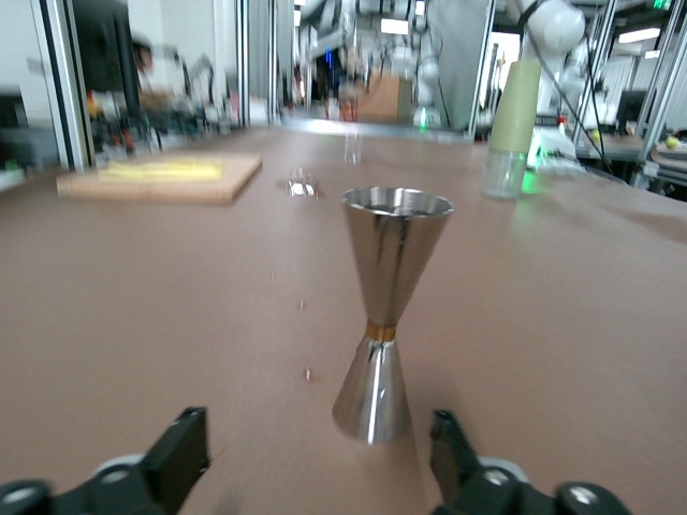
Operator: For the TCP to reach the conical metal jigger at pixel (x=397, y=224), what translation is needed in the TCP frame?
A) right by 29 millimeters, down by 77 millimeters and back by 0 millimeters
B) right by 29 millimeters, up by 77 millimeters and back by 0 millimeters
C) left by 29 millimeters, up by 77 millimeters and back by 0 millimeters
D) left by 29 millimeters, down by 77 millimeters and back by 0 millimeters
Robot: B
